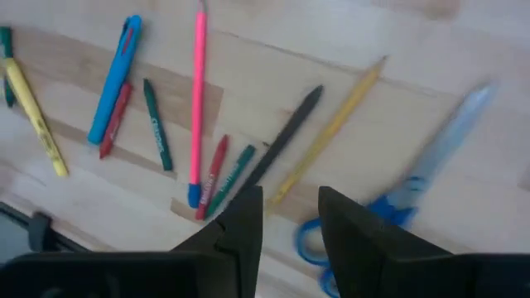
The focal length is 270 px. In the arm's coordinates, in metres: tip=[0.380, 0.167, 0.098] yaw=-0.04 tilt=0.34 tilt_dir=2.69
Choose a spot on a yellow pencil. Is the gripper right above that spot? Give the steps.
Yellow pencil: at (332, 132)
Where the gripper would land: (322, 144)
Gap right in the picture ≈ 0.008 m
Gap up in the picture ≈ 0.010 m
Picture right, in the arm's axes = (cos(yaw), sin(yaw)) = (cos(-0.04), sin(-0.04)) = (0.999, -0.040)
Picture up, in the arm's axes = (-sin(yaw), cos(yaw)) = (0.040, 0.999)
Move = gap right · picture right + gap up · picture up = 0.008 · (0.999, -0.040) + 0.010 · (0.040, 0.999) = (0.008, 0.010) m
Goal = tip + move = (0.380, 0.167) + (0.008, 0.010) = (0.388, 0.177) m
Length of the move = √(0.008² + 0.010²) = 0.013 m
Lined up (within 0.02 m)? 0.013 < 0.02, so yes
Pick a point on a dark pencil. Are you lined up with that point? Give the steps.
Dark pencil: at (280, 149)
Where the gripper would land: (322, 144)
Gap right in the picture ≈ -0.034 m
Gap up in the picture ≈ -0.006 m
Picture right, in the arm's axes = (cos(yaw), sin(yaw)) = (cos(-0.04), sin(-0.04)) = (0.999, -0.040)
Picture up, in the arm's axes = (-sin(yaw), cos(yaw)) = (0.040, 0.999)
Move = gap right · picture right + gap up · picture up = -0.034 · (0.999, -0.040) + (-0.006) · (0.040, 0.999) = (-0.034, -0.005) m
Goal = tip + move = (0.380, 0.167) + (-0.034, -0.005) = (0.346, 0.162) m
Length of the move = √((-0.034)² + (-0.005)²) = 0.034 m
Lined up (within 0.02 m)? 0.034 ≥ 0.02, so no
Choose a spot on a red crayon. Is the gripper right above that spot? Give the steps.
Red crayon: at (214, 173)
Where the gripper would land: (322, 144)
Gap right in the picture ≈ -0.095 m
Gap up in the picture ≈ -0.032 m
Picture right, in the arm's axes = (cos(yaw), sin(yaw)) = (cos(-0.04), sin(-0.04)) = (0.999, -0.040)
Picture up, in the arm's axes = (-sin(yaw), cos(yaw)) = (0.040, 0.999)
Move = gap right · picture right + gap up · picture up = -0.095 · (0.999, -0.040) + (-0.032) · (0.040, 0.999) = (-0.096, -0.028) m
Goal = tip + move = (0.380, 0.167) + (-0.096, -0.028) = (0.284, 0.139) m
Length of the move = √((-0.096)² + (-0.028)²) = 0.100 m
Lined up (within 0.02 m)? 0.100 ≥ 0.02, so no
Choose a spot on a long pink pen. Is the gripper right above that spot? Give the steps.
Long pink pen: at (199, 98)
Where the gripper would land: (322, 144)
Gap right in the picture ≈ -0.107 m
Gap up in the picture ≈ 0.034 m
Picture right, in the arm's axes = (cos(yaw), sin(yaw)) = (cos(-0.04), sin(-0.04)) = (0.999, -0.040)
Picture up, in the arm's axes = (-sin(yaw), cos(yaw)) = (0.040, 0.999)
Move = gap right · picture right + gap up · picture up = -0.107 · (0.999, -0.040) + 0.034 · (0.040, 0.999) = (-0.106, 0.038) m
Goal = tip + move = (0.380, 0.167) + (-0.106, 0.038) = (0.274, 0.205) m
Length of the move = √((-0.106)² + 0.038²) = 0.113 m
Lined up (within 0.02 m)? 0.113 ≥ 0.02, so no
